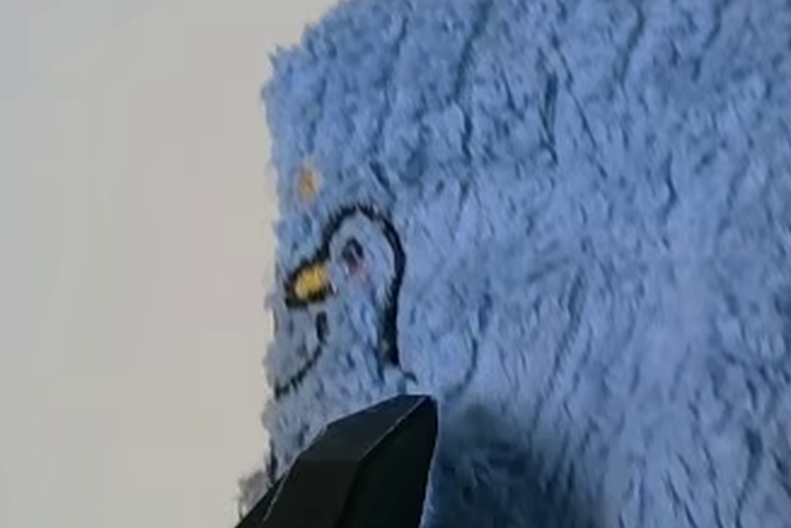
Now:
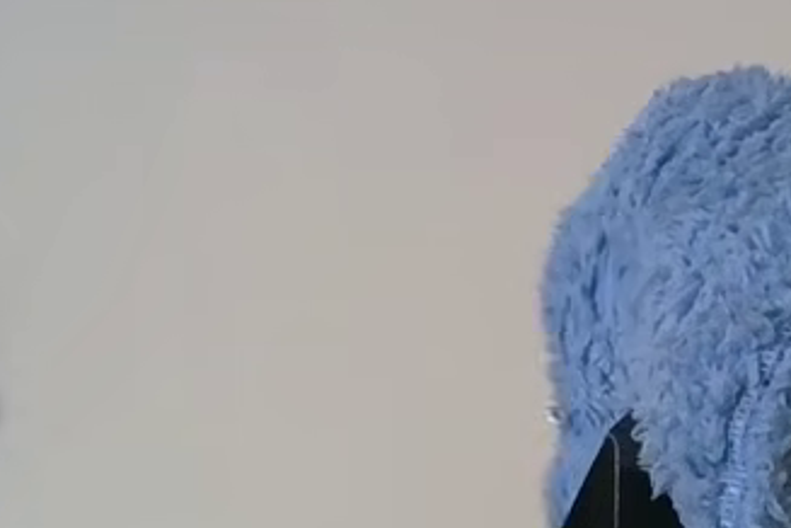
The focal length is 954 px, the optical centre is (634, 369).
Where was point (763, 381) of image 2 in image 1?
moved
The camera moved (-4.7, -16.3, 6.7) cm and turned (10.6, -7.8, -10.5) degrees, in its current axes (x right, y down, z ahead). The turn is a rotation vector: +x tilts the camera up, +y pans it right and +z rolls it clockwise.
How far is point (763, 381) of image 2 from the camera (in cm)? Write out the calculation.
In image 1: it moved, so can't triangulate
Depth: about 9.0 cm
